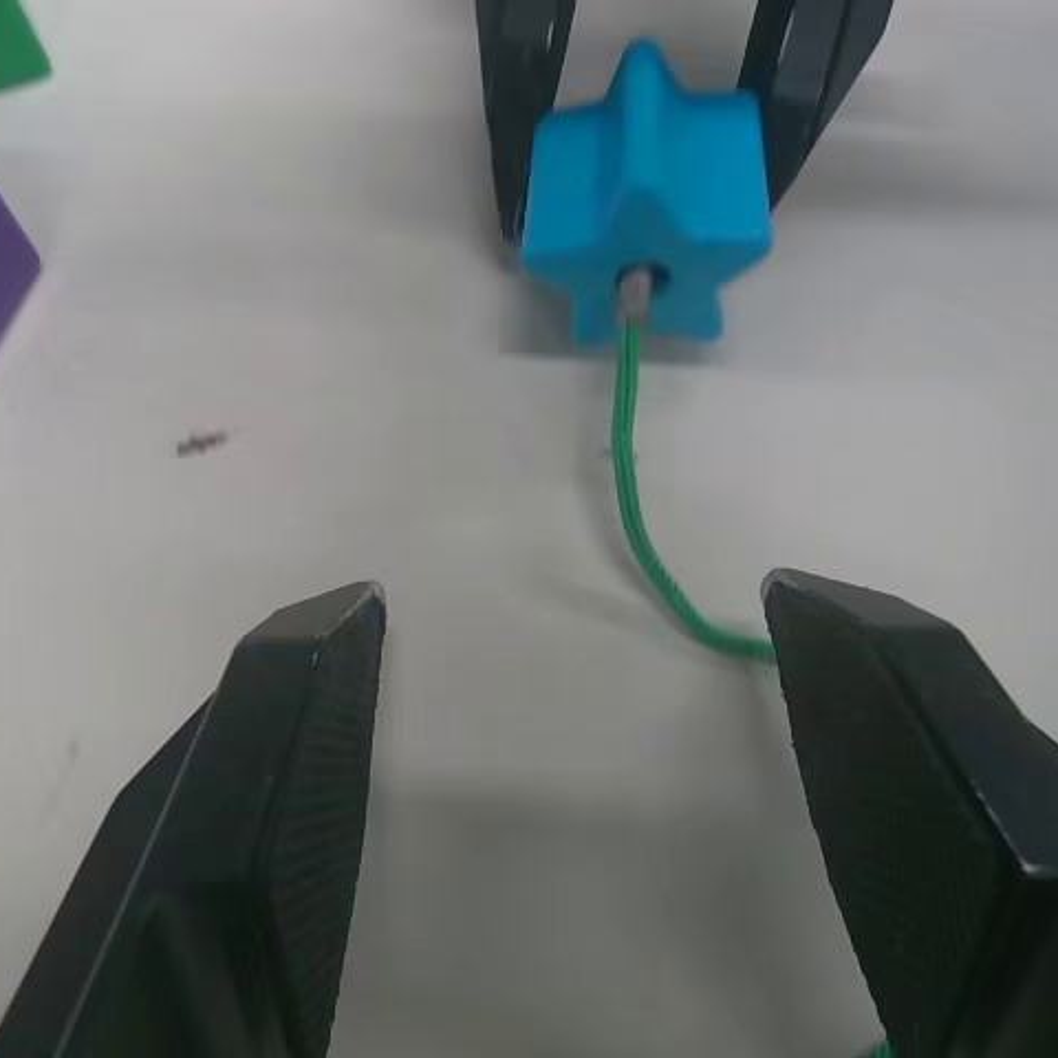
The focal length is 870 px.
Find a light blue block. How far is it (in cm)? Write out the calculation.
Pixel: (646, 177)
Endpoints: (530, 191), (765, 191)
Size in pixels = 765 - 530 = 235 px
Actual size: about 3.1 cm
Distance = focal length * actual size / size in pixels = 870 * 3.1 / 235 = 11.5 cm
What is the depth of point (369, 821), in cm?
9.9
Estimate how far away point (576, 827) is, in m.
0.100
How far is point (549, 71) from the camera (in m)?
0.123
